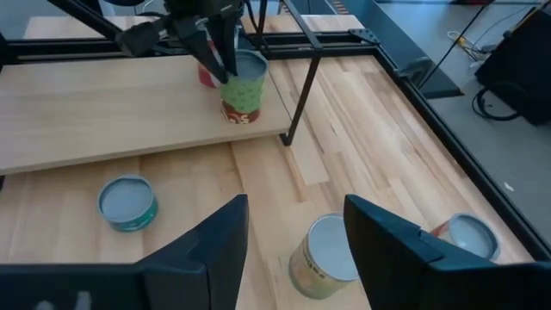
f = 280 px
Query: Give me the side offset to the can at (126,201), measured from the fingertips. Tell me briefly.
Result: I'd say 18.9 cm to the left.
Query: Forward gap along the gripper's pointing direction between gripper tips and the can at (126,201)? Tell me briefly.
Result: Estimated 20.3 cm.
